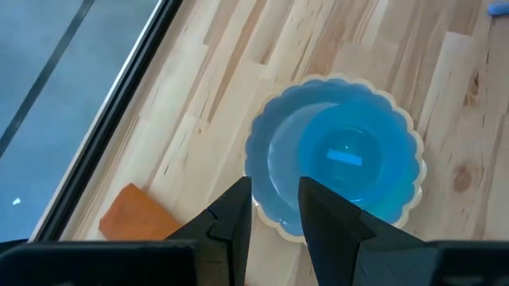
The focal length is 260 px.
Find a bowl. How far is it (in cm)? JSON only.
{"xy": [331, 127], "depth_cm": 34.7}
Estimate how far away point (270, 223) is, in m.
0.325
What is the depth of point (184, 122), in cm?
38.4
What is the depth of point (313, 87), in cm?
35.4
